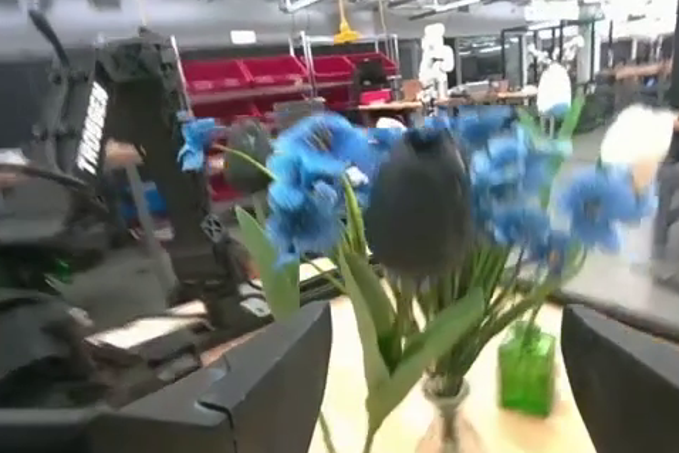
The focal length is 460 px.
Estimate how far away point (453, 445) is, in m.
0.355
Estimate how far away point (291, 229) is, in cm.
17.7
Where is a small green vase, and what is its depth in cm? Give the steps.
Position in the image: (529, 371)
Endpoints: (497, 366), (554, 366)
Size in pixels = 554 - 497 = 57 px
True size ≈ 5.5 cm
Distance = focal length × true size / size in pixels = 460 × 5.5 / 57 = 44.4 cm
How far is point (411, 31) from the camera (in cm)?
513.8
